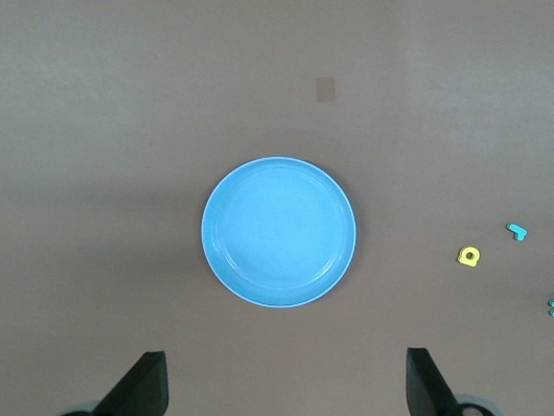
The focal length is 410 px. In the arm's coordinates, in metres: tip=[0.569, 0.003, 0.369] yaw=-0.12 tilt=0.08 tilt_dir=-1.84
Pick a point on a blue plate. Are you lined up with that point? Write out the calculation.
Blue plate: pixel (277, 230)
Where the gripper would land: (310, 205)
Error right in the picture ≈ -0.044 m
Error up in the picture ≈ -0.034 m
Picture right, in the arm's axes = (cos(yaw), sin(yaw)) = (cos(-0.12), sin(-0.12)) = (0.993, -0.120)
Picture up, in the arm's axes = (-sin(yaw), cos(yaw)) = (0.120, 0.993)
Move = error right × picture right + error up × picture up = -0.044 × (0.993, -0.120) + (-0.034) × (0.120, 0.993) = (-0.048, -0.028) m
New position = tip + move = (0.569, 0.003) + (-0.048, -0.028) = (0.521, -0.025) m
Distance to move = √((-0.048)² + (-0.028)²) = 0.056 m
Lined up (within 0.02 m)? 0.056 ≥ 0.02, so no
